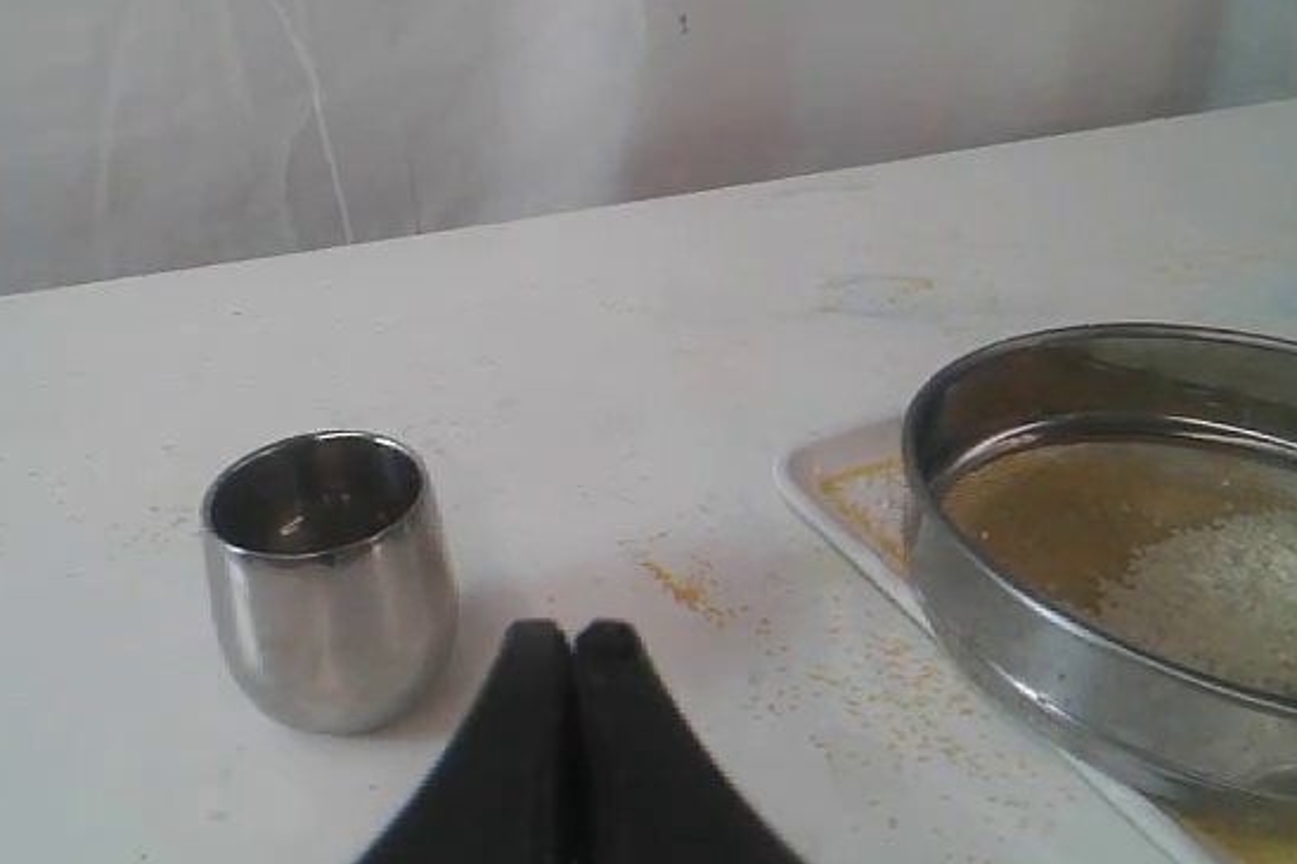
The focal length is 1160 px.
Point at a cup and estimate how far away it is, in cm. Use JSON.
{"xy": [330, 576], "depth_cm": 32.3}
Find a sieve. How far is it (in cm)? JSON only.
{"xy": [1113, 476], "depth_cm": 44.3}
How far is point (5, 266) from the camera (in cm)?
74.7
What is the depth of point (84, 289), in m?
0.70
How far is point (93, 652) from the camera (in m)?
0.40
